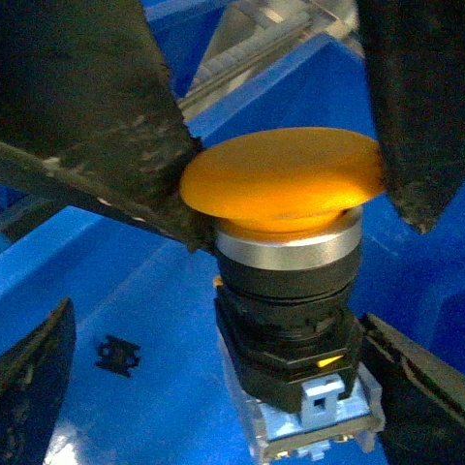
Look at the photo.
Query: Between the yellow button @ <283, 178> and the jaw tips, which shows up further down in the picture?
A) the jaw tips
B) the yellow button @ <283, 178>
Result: A
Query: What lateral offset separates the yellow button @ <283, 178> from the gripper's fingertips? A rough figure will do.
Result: 8 millimeters right
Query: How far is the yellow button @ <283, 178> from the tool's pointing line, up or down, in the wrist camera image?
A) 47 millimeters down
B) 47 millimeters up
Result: B
